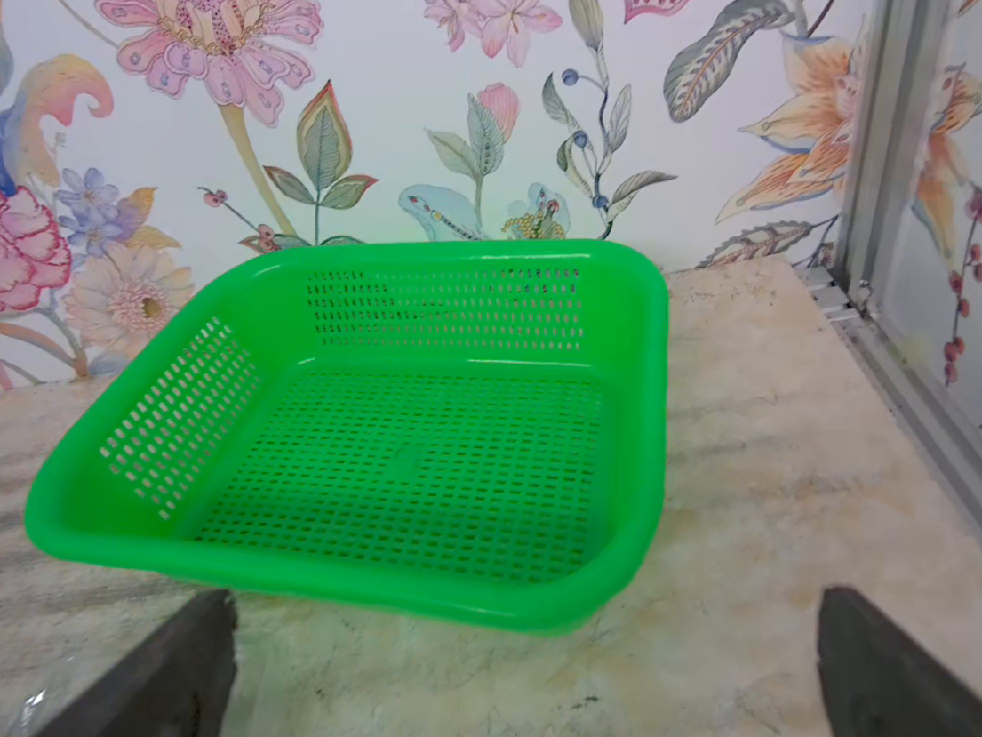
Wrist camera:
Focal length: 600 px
Along the tool axis, the green basket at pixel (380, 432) sits beyond the tool tip by 328mm.
The lateral correction needed for the green basket is to the left.
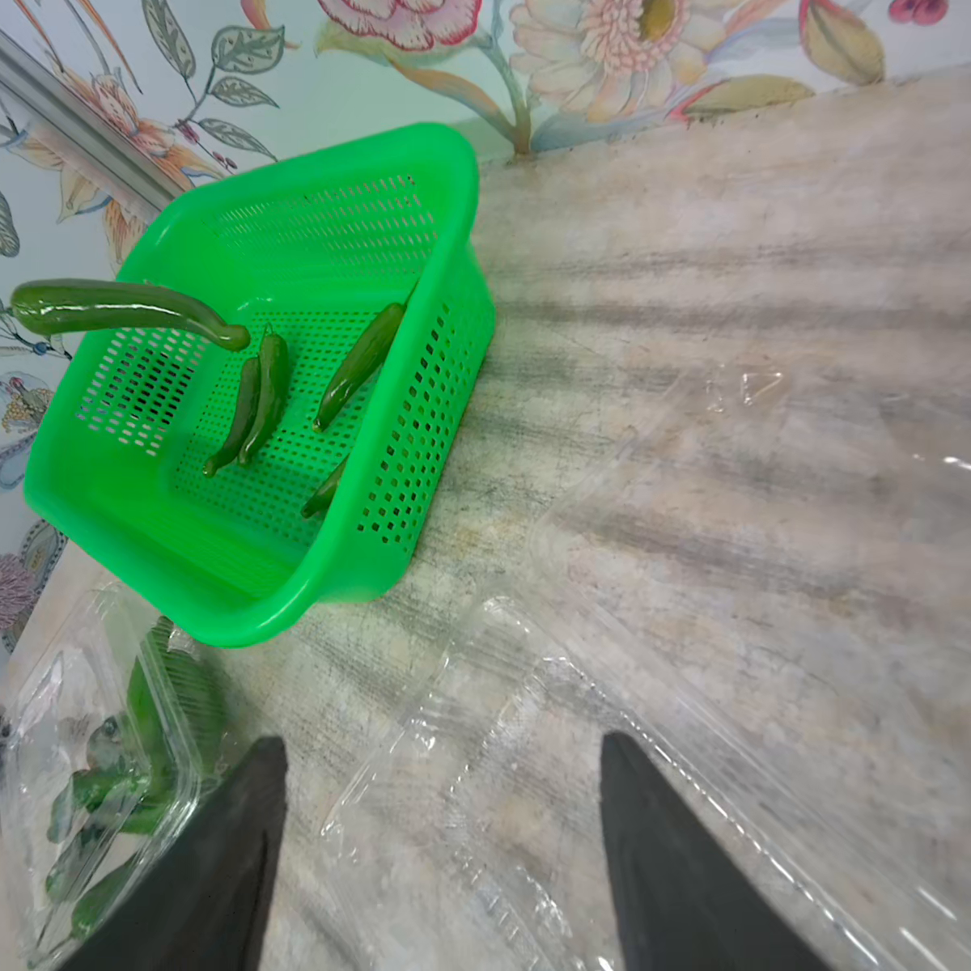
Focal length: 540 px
Along the tool axis, the green basket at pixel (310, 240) sits beyond the tool tip by 368mm.
The lateral correction needed for the small green pepper at pixel (364, 358) is to the left.
